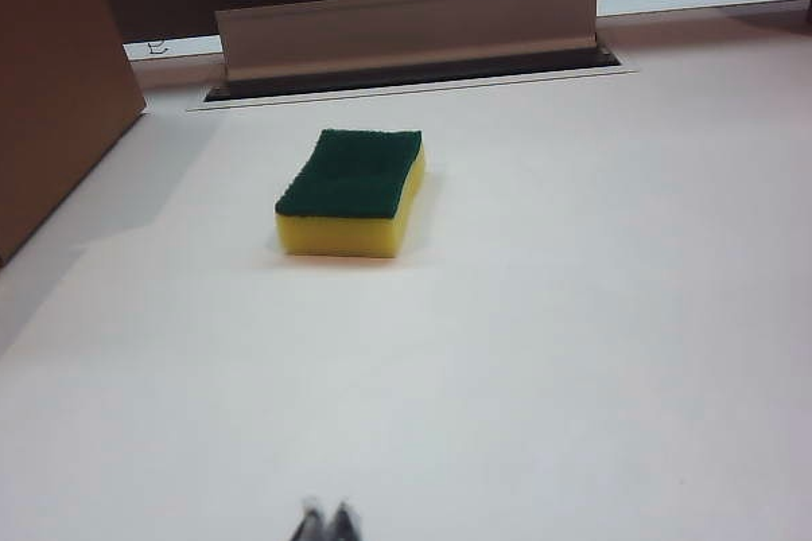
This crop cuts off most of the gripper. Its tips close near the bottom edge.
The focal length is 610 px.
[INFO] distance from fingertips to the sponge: 26.1 cm
